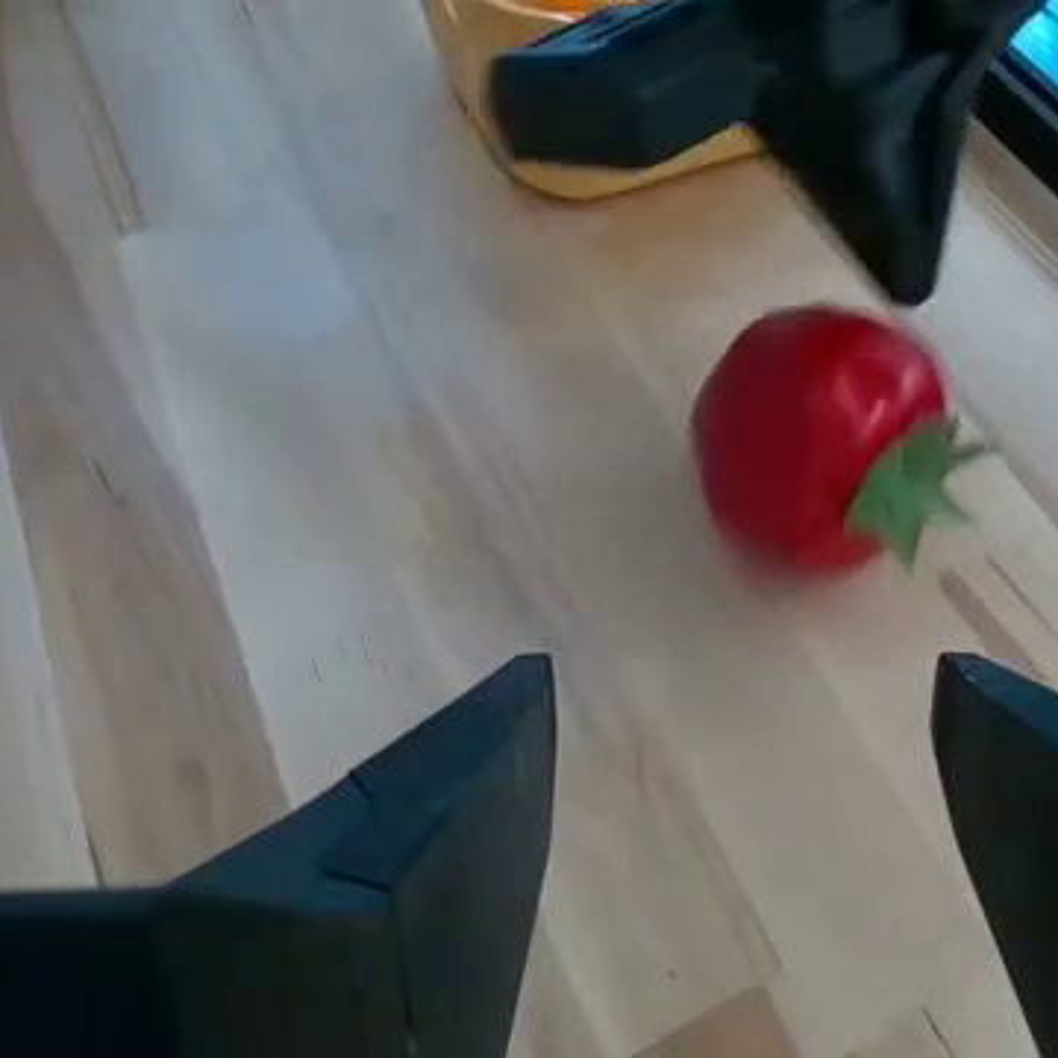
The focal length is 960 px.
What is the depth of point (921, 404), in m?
0.227
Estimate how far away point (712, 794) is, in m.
0.235
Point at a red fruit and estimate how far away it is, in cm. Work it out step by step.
Pixel: (827, 454)
Edge pixels: (695, 439), (956, 439)
Span in the image = 956 − 695 = 261 px
Physical span ≈ 6.4 cm
Distance from the camera = focal length × physical span / span in the image = 960 × 6.4 / 261 = 23.5 cm
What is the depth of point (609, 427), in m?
0.290
